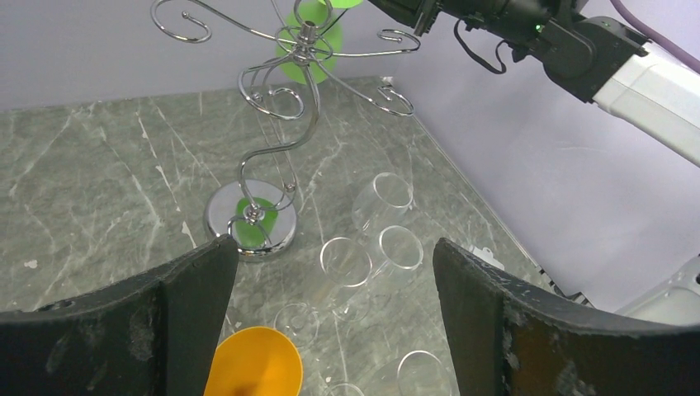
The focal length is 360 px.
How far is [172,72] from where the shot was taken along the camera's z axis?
63.5 centimetres

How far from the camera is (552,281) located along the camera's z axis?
77.9 cm

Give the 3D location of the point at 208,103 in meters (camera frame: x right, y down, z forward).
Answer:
(-0.271, -0.186, 0.683)

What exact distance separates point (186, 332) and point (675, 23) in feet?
2.466

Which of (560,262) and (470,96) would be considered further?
(470,96)

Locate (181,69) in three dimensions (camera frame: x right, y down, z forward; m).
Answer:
(-0.305, -0.237, 0.642)

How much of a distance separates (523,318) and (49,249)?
0.558 meters

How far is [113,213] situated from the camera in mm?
500

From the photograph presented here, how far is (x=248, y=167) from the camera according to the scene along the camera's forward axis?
2.070ft

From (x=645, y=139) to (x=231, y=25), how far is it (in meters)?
0.736

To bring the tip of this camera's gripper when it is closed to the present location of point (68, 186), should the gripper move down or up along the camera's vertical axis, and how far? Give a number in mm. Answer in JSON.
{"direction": "up", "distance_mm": 36}

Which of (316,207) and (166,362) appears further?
(316,207)

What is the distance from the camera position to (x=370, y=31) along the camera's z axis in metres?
0.811

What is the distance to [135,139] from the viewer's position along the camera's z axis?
58.1 cm

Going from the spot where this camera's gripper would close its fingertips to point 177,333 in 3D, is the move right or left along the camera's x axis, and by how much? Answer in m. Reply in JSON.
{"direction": "left", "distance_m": 0.041}

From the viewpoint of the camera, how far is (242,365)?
0.357m

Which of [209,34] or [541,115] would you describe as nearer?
[209,34]

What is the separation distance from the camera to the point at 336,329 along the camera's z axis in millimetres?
519

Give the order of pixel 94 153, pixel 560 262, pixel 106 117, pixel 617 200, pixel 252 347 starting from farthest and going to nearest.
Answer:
pixel 560 262 → pixel 617 200 → pixel 106 117 → pixel 94 153 → pixel 252 347

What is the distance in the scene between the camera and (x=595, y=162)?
66.0 centimetres

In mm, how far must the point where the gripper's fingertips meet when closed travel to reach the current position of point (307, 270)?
423

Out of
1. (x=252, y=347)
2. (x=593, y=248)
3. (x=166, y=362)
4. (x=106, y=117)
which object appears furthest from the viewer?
(x=593, y=248)

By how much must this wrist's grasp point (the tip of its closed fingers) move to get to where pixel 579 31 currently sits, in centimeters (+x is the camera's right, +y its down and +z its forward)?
(21.9, -17.3, 17.6)

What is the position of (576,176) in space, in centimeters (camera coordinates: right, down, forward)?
(44.5, -4.7, 69.1)

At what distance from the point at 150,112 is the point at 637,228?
89.4cm

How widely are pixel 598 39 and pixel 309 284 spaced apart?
0.457m

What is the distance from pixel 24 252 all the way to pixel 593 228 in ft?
3.010
